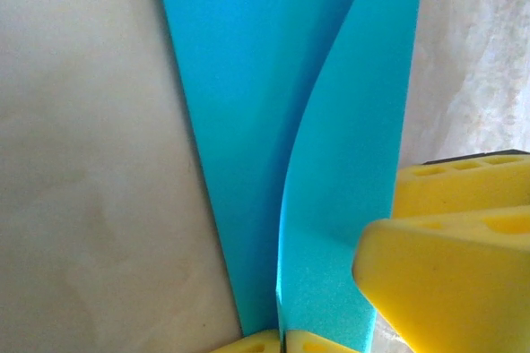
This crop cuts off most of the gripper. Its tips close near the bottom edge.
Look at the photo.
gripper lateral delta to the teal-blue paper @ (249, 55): left by 0.007 m
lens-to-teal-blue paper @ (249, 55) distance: 0.065 m
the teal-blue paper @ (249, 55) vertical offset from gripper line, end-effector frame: up by 0.070 m
